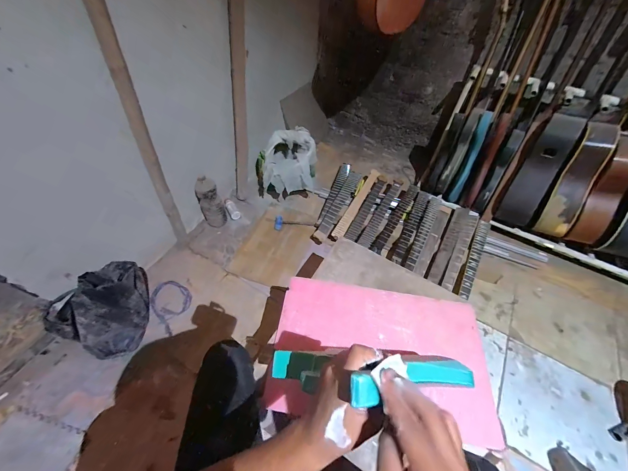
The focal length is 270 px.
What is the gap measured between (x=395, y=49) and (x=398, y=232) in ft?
3.561

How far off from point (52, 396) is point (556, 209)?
2.077 m

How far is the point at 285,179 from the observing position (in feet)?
4.493

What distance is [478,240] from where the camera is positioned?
1332 millimetres

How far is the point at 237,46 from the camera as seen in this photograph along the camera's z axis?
1130 millimetres

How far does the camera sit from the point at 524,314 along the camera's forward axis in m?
1.188

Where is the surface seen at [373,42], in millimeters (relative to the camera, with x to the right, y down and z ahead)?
(354, -1138, 1581)

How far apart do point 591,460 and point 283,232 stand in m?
1.396

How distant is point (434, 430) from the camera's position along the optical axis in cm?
23.4

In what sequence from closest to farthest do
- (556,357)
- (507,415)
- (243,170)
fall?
(507,415) < (556,357) < (243,170)

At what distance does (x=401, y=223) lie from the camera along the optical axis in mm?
1363

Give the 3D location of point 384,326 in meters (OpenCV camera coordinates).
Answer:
(0.188, 0.243, 0.715)

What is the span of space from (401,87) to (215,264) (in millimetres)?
1491

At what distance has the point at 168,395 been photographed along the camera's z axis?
1007 millimetres

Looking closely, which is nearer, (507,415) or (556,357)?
(507,415)

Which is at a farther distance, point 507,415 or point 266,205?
point 266,205

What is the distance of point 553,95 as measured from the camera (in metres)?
1.125

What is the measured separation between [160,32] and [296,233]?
3.079 ft

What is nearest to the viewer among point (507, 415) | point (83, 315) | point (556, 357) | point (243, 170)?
point (83, 315)

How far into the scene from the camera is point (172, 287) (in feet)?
3.928

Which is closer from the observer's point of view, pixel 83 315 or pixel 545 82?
pixel 83 315

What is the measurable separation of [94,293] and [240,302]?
51.0 centimetres

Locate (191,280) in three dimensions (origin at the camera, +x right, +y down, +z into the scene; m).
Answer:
(-0.564, 0.210, 1.235)
